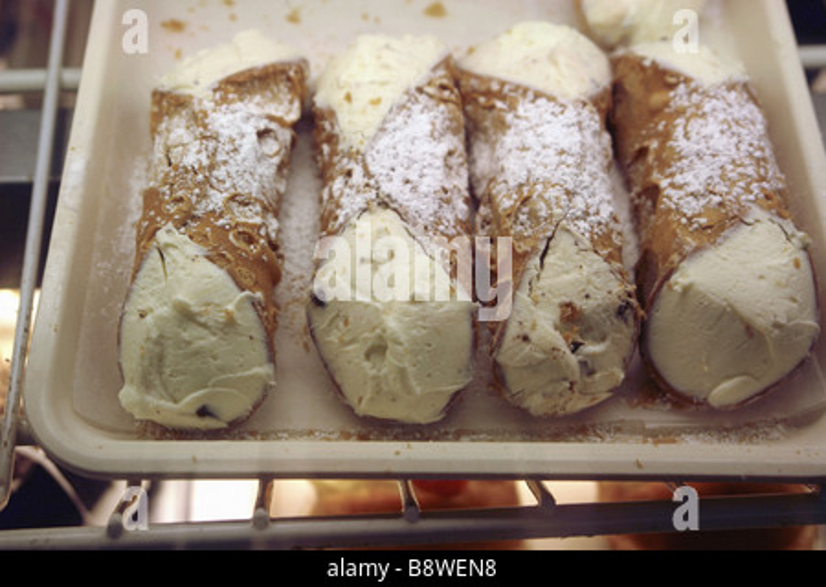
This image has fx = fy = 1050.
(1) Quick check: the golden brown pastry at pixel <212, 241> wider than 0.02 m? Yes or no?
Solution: Yes.
